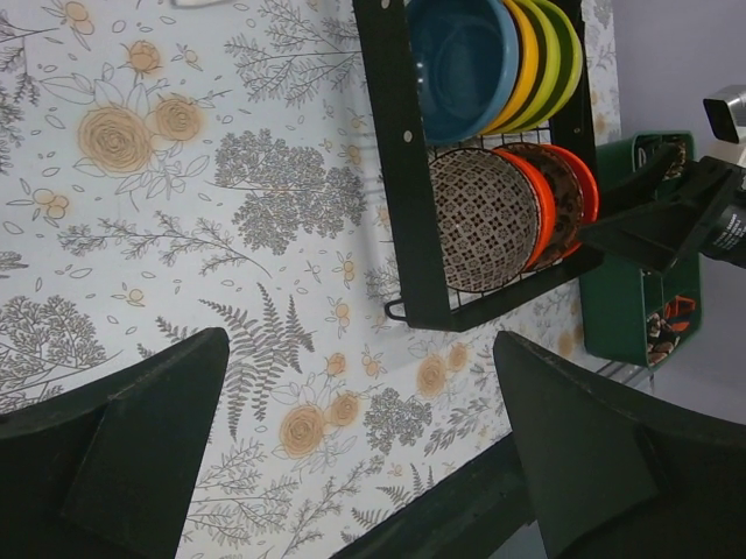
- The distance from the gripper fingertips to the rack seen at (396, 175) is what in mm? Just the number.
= 228
